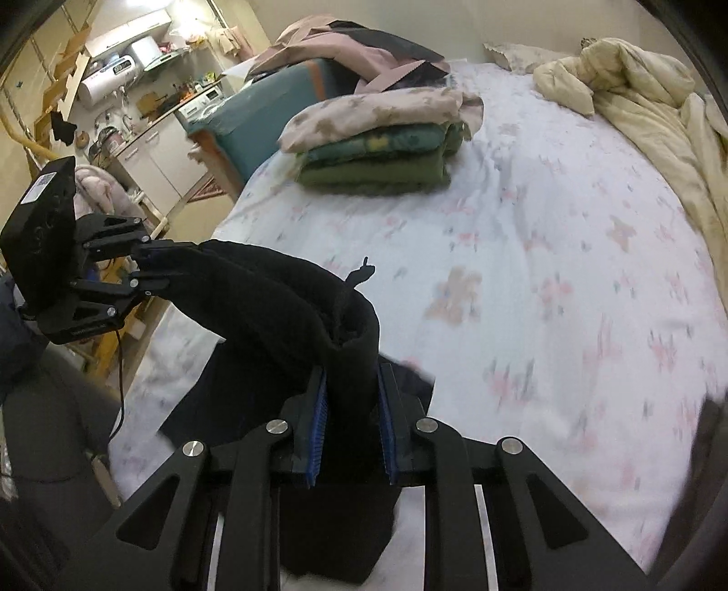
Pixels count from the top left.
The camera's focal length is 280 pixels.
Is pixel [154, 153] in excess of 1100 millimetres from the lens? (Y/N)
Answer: Y
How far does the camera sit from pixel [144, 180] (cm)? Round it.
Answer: 165 centimetres
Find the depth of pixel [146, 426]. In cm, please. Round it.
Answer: 29 centimetres
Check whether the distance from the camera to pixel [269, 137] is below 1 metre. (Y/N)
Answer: Y
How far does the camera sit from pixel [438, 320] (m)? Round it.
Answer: 0.28 metres
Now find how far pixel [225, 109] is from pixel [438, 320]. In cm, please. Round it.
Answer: 59 centimetres
